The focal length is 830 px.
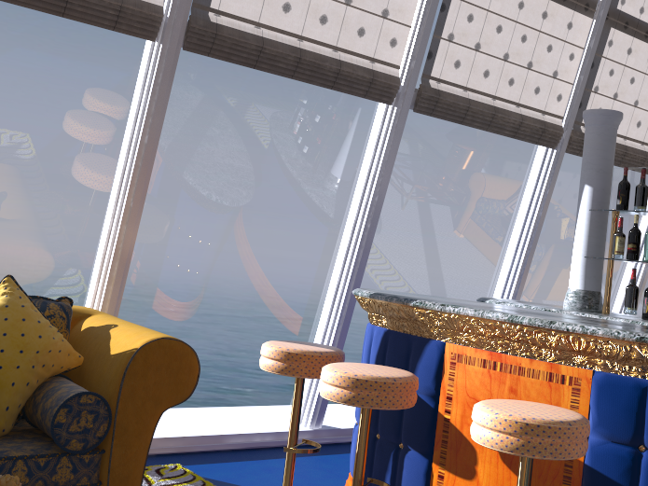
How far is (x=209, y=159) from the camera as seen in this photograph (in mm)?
25190

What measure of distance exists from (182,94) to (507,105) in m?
20.6

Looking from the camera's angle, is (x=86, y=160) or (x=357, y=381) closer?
(x=357, y=381)

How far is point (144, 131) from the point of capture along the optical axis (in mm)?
4215

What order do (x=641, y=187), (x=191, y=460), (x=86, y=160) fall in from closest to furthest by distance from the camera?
(x=641, y=187), (x=191, y=460), (x=86, y=160)

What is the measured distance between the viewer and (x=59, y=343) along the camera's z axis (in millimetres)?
3267

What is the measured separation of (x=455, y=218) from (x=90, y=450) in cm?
2486

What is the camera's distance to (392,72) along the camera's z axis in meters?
4.89

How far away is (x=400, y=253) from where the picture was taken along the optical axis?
88.5 ft

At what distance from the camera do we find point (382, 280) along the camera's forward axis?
26858mm

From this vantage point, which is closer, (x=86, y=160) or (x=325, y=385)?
(x=325, y=385)

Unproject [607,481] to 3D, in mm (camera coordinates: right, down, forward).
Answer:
(1034, 872, 2968)

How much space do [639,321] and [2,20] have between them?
76.2ft

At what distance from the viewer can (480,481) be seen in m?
3.35

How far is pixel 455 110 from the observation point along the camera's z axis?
5.20 m

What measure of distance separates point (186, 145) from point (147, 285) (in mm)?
4287

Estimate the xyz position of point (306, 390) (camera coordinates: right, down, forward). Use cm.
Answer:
(-11, 95, 540)

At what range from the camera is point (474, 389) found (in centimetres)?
341

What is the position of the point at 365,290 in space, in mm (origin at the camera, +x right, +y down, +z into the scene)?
(205, 231, 4027)

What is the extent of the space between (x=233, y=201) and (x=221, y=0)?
21.4 m

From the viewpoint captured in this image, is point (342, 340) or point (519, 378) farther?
point (342, 340)

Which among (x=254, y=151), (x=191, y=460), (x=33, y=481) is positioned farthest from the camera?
(x=254, y=151)

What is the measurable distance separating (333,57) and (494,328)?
6.66 feet
